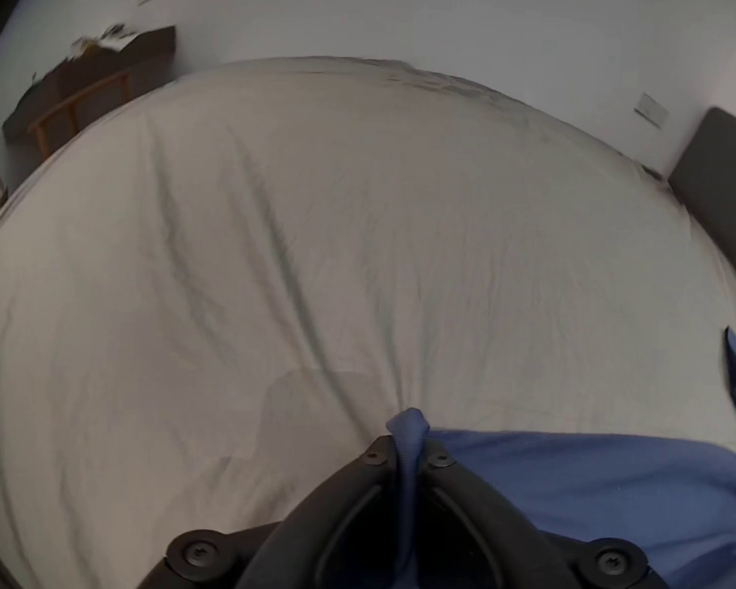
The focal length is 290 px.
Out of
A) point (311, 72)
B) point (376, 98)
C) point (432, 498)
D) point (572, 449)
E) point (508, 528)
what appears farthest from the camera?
point (311, 72)

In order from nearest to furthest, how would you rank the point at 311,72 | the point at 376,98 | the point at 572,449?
the point at 572,449
the point at 376,98
the point at 311,72

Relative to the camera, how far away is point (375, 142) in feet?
0.930

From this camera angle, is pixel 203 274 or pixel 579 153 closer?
pixel 203 274

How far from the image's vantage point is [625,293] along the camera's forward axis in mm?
180

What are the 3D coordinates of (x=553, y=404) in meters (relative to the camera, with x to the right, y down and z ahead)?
(0.092, 0.055, 0.115)

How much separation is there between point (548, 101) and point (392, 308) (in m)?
1.154

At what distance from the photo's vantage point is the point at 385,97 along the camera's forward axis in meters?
0.443

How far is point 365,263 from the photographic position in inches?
6.42

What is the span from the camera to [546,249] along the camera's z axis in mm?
198

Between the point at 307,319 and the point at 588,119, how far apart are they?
4.163 ft

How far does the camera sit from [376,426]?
106mm

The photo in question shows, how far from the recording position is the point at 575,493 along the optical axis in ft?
0.278

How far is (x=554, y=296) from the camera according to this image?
0.164 meters

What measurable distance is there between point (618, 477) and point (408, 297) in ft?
0.501

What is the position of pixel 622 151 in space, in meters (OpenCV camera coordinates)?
(1.023, -0.638, 0.772)

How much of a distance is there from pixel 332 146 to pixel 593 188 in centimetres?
38.7

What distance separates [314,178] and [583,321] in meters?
0.227

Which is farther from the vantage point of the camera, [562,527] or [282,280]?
[282,280]

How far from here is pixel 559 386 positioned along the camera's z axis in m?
0.122

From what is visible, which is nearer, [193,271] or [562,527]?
[562,527]

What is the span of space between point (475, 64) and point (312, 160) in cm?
95.7

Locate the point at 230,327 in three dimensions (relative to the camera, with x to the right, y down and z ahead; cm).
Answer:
(-6.6, 1.5, 12.8)
